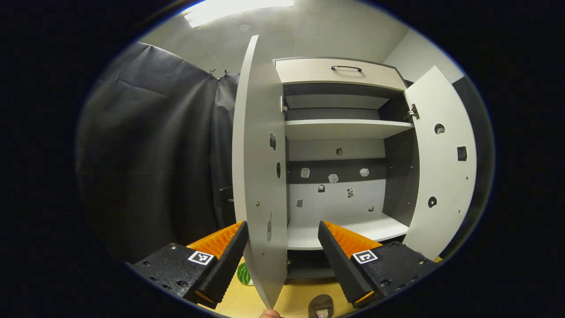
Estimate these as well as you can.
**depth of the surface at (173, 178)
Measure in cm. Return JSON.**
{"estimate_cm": 44.5}

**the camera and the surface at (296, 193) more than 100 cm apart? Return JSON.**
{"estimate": false}

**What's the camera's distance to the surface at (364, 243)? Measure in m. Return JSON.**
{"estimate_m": 0.080}

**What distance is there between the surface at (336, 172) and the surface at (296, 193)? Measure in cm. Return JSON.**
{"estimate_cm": 22.1}

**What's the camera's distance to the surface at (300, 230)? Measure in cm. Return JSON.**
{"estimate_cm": 50.3}

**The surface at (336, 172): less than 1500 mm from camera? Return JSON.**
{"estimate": true}

